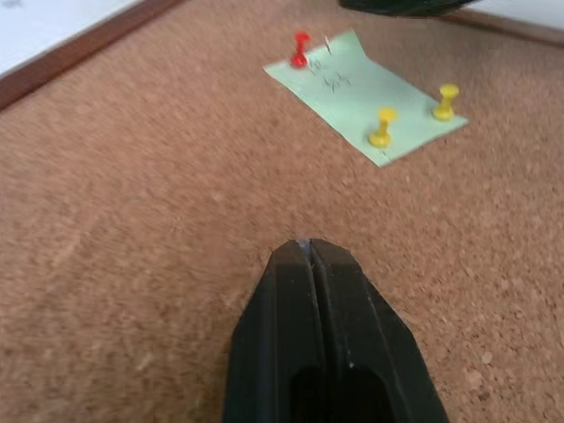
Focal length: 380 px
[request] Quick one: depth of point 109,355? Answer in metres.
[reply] That's 0.085 metres.
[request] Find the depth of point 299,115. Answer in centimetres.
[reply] It's roughly 14.9 centimetres from the lens.
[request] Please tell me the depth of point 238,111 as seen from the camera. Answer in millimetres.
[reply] Close to 148 millimetres.
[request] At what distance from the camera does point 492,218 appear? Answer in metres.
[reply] Point 492,218 sits about 0.119 metres away.
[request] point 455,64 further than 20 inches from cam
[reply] No.
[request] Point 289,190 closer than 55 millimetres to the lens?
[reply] No.
